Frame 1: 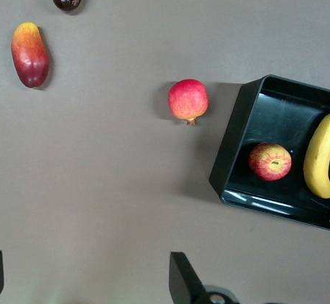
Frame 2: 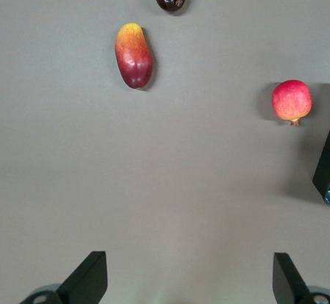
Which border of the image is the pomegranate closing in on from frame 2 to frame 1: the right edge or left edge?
left edge
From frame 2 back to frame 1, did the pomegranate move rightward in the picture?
no
